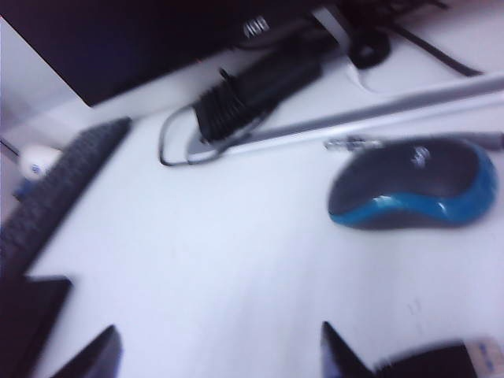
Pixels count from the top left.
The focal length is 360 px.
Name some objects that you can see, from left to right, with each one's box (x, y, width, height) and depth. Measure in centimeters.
1. black plastic object: [0, 118, 131, 159], 46.3 cm
2. black plastic object: [0, 278, 71, 100], 35.8 cm
3. black monitor: [0, 0, 328, 106], 38.6 cm
4. small white object: [19, 145, 42, 35], 68.9 cm
5. black plastic object: [195, 35, 142, 107], 39.7 cm
6. black and blue computer mouse: [328, 138, 170, 91], 19.4 cm
7. black plastic object: [348, 29, 43, 40], 35.3 cm
8. black cable: [387, 23, 96, 54], 27.6 cm

